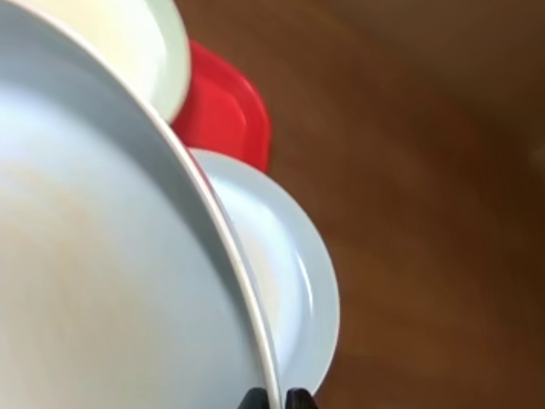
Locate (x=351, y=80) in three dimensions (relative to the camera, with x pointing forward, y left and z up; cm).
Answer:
(54.2, -8.5, 13.3)

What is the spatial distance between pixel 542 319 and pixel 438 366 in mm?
230

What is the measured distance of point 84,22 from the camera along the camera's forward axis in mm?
341

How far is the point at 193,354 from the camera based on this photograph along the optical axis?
0.366 feet

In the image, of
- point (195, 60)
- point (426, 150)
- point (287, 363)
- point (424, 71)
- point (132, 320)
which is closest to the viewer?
point (132, 320)

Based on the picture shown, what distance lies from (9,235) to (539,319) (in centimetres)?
61.1

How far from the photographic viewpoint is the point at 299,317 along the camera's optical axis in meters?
0.337

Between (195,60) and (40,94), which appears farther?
(195,60)

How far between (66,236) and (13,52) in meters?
0.045

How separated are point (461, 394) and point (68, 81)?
442mm

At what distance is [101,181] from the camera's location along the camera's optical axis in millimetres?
124

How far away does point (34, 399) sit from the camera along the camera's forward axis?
125mm

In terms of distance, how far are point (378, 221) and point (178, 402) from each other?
0.382 m

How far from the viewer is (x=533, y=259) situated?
0.633 metres

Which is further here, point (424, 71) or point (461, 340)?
point (424, 71)

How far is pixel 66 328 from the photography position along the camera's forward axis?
0.123 metres

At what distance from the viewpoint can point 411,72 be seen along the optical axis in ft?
2.076

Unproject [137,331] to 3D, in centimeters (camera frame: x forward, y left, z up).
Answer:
(11.8, 3.2, -3.0)

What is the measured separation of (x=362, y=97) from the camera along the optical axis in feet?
1.775

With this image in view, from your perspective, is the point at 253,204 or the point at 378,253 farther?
the point at 378,253

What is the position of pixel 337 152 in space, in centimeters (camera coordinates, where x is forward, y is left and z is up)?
(47.6, -6.2, 4.9)

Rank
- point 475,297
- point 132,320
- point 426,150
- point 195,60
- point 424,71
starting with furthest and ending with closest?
point 424,71 → point 426,150 → point 475,297 → point 195,60 → point 132,320

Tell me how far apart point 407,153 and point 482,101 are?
8.51 inches
